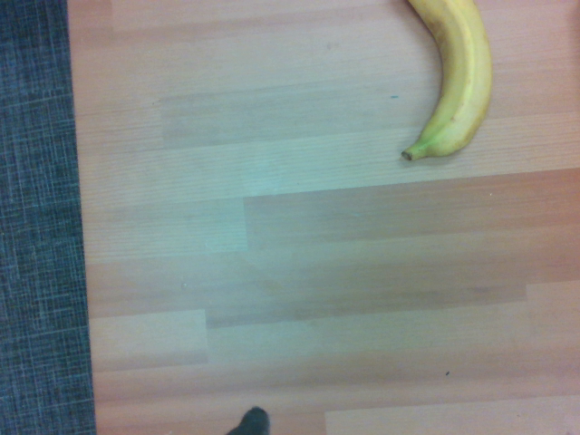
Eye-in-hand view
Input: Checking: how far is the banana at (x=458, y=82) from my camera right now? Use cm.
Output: Seen from the camera, the banana at (x=458, y=82) lies at a depth of 41.9cm.
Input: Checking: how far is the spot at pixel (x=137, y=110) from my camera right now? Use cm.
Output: Seen from the camera, the spot at pixel (x=137, y=110) lies at a depth of 45.8cm.
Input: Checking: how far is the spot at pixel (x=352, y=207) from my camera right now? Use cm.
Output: Seen from the camera, the spot at pixel (x=352, y=207) lies at a depth of 44.8cm.
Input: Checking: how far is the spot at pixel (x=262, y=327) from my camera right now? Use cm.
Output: Seen from the camera, the spot at pixel (x=262, y=327) lies at a depth of 44.6cm.
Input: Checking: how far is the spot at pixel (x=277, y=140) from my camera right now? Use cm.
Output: Seen from the camera, the spot at pixel (x=277, y=140) lies at a depth of 45.3cm.
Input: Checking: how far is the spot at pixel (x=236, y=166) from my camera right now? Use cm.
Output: Seen from the camera, the spot at pixel (x=236, y=166) lies at a depth of 45.3cm.
